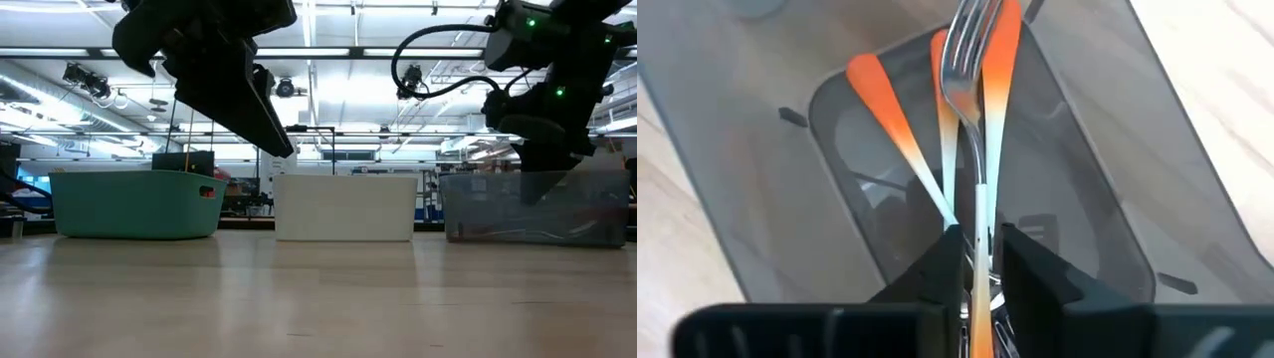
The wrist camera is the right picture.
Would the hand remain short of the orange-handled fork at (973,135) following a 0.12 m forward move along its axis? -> No.
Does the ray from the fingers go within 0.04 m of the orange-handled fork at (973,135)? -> Yes.
